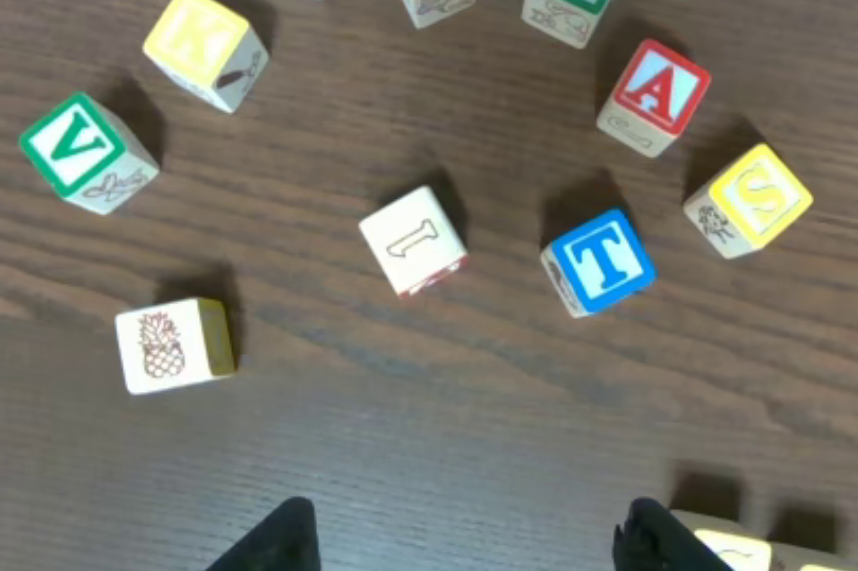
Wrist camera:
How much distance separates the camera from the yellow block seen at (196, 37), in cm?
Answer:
Roughly 25.6 cm
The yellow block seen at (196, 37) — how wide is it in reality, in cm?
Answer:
Roughly 3.0 cm
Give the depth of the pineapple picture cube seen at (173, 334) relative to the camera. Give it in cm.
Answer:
Roughly 24.7 cm
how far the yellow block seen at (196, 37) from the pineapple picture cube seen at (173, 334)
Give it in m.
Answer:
Roughly 0.111 m
